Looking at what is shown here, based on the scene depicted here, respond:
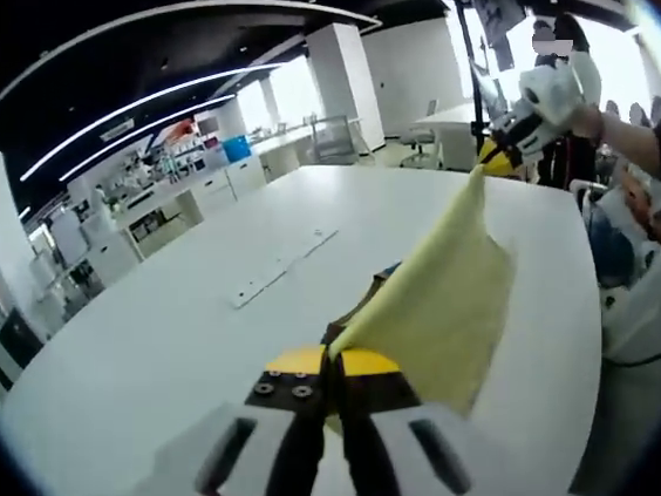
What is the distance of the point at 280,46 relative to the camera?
3634 mm

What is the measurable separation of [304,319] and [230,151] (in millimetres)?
2450

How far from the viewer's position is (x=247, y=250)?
1.988 feet

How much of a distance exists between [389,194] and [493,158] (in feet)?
1.372

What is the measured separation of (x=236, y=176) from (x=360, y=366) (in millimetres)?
2437

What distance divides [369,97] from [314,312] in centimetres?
444.9

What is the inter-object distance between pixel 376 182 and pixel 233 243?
0.493m

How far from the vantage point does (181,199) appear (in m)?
2.181

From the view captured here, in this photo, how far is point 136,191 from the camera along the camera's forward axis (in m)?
4.077

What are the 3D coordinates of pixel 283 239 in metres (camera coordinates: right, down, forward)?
(-0.117, -0.020, 0.605)

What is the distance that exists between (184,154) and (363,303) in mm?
5967

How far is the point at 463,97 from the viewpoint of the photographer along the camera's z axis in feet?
10.931

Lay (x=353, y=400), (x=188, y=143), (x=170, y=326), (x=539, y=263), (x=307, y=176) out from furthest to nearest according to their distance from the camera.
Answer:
(x=188, y=143) → (x=307, y=176) → (x=170, y=326) → (x=539, y=263) → (x=353, y=400)

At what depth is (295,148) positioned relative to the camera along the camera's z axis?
3.077 m

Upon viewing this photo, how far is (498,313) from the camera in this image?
0.902 feet

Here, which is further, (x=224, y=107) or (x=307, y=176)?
(x=224, y=107)

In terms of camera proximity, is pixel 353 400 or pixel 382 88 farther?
pixel 382 88

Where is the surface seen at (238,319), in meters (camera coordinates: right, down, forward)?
(-0.163, 0.127, 0.405)

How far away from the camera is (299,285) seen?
0.451 metres

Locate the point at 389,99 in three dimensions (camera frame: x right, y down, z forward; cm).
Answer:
(116.2, -291.2, 412.7)

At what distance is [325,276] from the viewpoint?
45.6 cm

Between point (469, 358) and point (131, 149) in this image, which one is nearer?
point (469, 358)

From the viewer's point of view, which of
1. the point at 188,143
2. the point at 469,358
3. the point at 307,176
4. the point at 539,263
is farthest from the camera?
the point at 188,143
